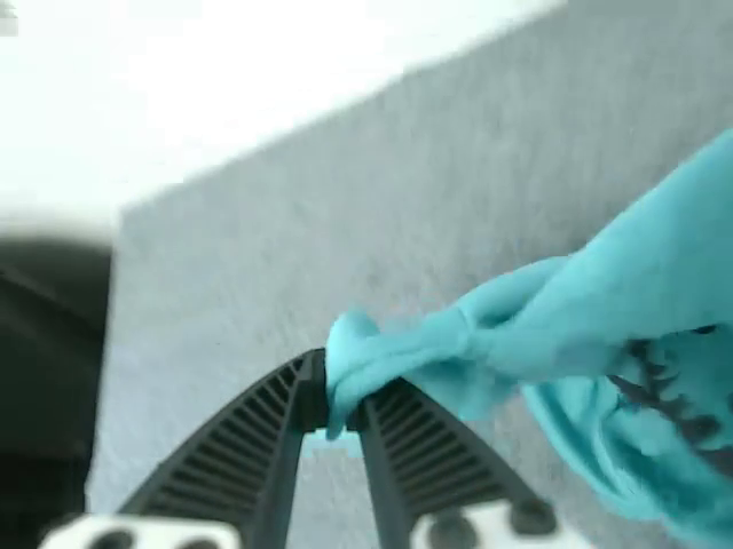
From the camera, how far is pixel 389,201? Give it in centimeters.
44 centimeters
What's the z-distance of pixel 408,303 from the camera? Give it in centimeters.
40 centimeters
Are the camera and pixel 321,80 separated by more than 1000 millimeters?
no
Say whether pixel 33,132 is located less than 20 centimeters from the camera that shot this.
no
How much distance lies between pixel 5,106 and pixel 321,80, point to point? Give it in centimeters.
29 centimeters
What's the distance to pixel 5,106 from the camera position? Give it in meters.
0.48 meters
